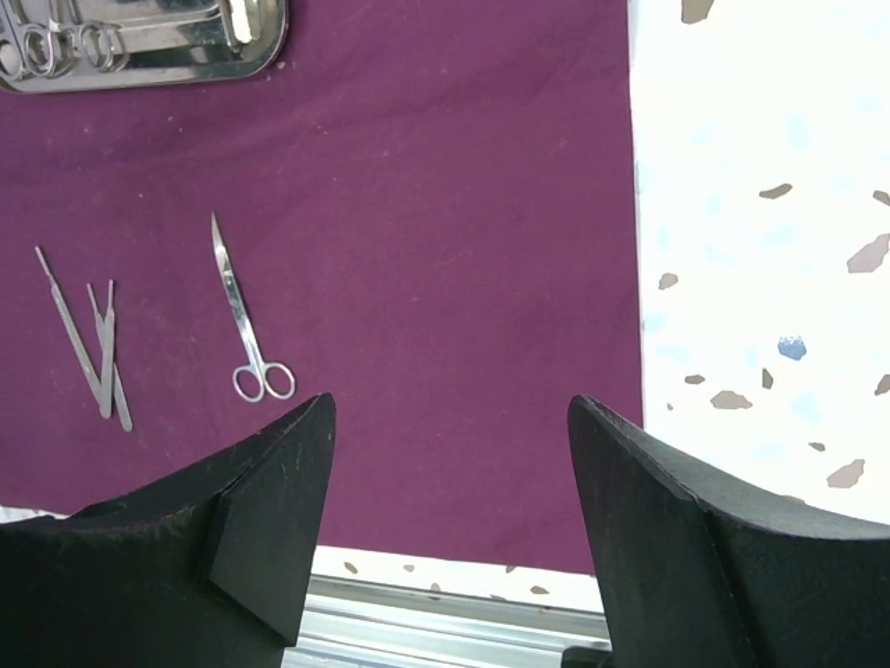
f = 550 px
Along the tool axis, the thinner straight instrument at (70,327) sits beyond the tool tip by 8.1 in.
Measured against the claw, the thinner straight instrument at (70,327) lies left.
